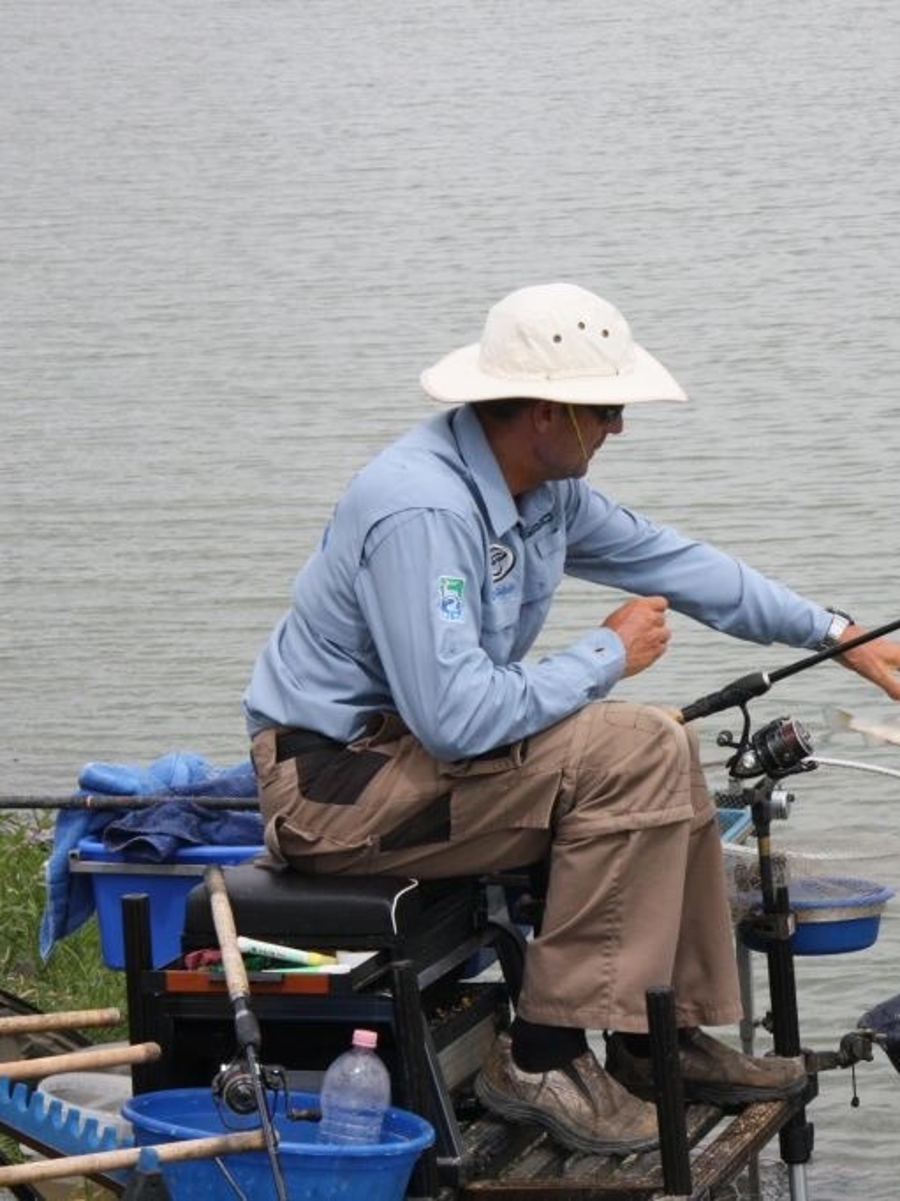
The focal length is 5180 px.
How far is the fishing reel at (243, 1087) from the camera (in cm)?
650.0
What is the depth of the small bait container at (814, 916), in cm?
872.7
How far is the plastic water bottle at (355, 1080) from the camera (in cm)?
691.8
